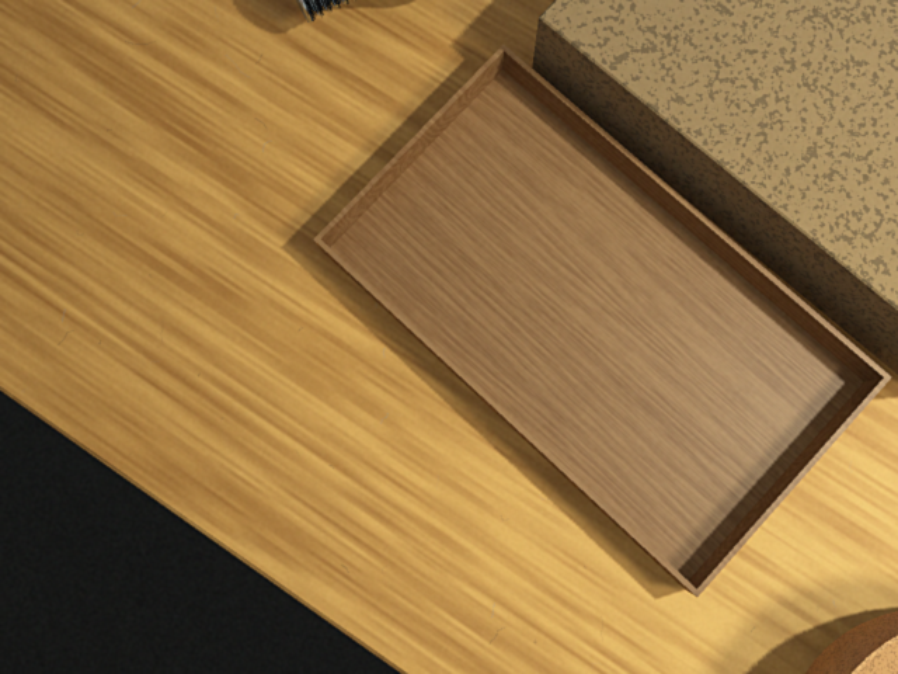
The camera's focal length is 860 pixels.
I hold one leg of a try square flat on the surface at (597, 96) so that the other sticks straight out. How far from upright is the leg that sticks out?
around 90 deg
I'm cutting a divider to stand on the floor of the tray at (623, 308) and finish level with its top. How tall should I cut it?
around 1.9 centimeters
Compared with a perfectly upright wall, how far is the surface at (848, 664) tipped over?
around 1 deg
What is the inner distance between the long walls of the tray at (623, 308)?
around 11.5 centimeters
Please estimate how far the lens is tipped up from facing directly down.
around 9 deg
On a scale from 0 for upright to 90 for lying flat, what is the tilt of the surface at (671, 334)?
around 90 deg
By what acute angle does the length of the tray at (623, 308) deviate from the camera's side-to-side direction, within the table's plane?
around 43 deg
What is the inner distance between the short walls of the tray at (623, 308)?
around 20.9 centimeters
